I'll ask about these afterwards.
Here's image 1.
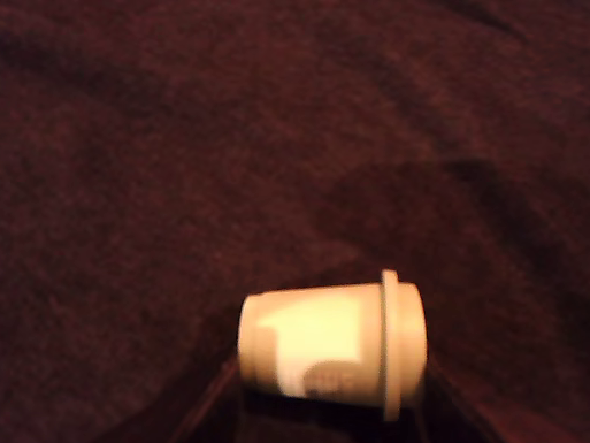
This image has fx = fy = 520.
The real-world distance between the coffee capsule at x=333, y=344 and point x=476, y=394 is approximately 3.6 centimeters.
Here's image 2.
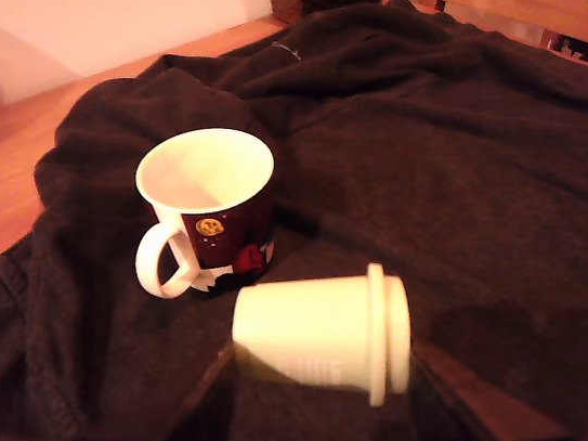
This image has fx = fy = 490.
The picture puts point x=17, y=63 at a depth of 52.8 centimeters.
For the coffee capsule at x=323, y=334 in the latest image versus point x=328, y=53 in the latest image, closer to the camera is the coffee capsule at x=323, y=334 in the latest image.
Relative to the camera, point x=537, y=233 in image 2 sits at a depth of 34.8 centimeters.
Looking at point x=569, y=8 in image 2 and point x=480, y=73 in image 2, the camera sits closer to point x=480, y=73 in image 2.
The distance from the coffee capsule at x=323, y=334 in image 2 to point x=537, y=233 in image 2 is 28.3 centimeters.
